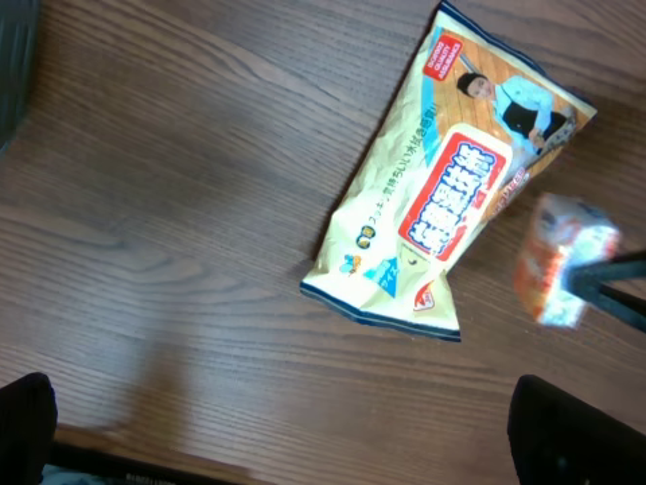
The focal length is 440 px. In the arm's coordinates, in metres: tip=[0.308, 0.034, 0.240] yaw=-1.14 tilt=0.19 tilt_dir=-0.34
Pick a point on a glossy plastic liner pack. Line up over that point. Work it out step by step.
Glossy plastic liner pack: pixel (482, 121)
Where the gripper would land: (232, 184)
Offset right in the image ≈ 0.173 m
Offset up in the image ≈ 0.048 m
Image right, in the arm's axes = (cos(yaw), sin(yaw)) = (cos(-1.14), sin(-1.14)) = (0.418, -0.909)
Image up, in the arm's axes = (-sin(yaw), cos(yaw)) = (0.909, 0.418)
Move = offset right * image right + offset up * image up = 0.173 * (0.418, -0.909) + 0.048 * (0.909, 0.418) = (0.116, -0.137) m
New position = tip + move = (0.308, 0.034) + (0.116, -0.137) = (0.424, -0.103) m
Length of the move = sqrt(0.116^2 + (-0.137)^2) = 0.180 m
Lined up already (within 0.02 m)? 0.180 >= 0.02, so no
